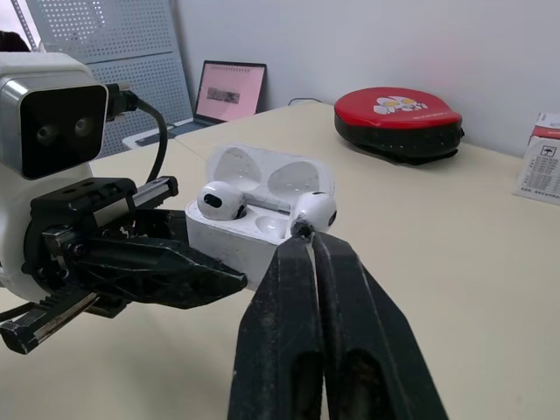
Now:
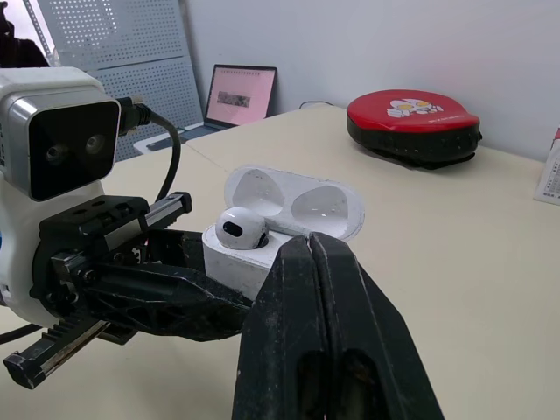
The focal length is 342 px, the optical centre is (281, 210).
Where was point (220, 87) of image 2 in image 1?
[209, 84]
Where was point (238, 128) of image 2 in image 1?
[227, 124]
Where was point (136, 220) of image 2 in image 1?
[123, 200]
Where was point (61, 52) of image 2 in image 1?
[48, 45]
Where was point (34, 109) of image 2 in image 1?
[25, 90]
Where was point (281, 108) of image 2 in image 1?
[270, 104]
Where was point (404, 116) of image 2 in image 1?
[390, 113]
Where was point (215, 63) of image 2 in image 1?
[205, 59]
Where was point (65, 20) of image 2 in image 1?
[51, 13]
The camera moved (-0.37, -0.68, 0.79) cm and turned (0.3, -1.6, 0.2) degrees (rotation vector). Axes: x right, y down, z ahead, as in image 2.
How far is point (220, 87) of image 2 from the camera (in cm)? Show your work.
In image 1: (209, 84)
Lens distortion: small
Without the rotation = (209, 84) rotated by (-0.3, 1.6, -0.2) degrees = (219, 87)
Shift in x = 219 - 220 = -1 px, too small to triangulate
Estimated depth: about 109.5 cm
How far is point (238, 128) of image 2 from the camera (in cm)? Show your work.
In image 1: (227, 124)
Lens distortion: small
Without the rotation = (227, 124) rotated by (-0.3, 1.6, -0.2) degrees = (237, 126)
Shift in y = 126 - 128 = -2 px, too small to triangulate
Estimated depth: about 76.7 cm
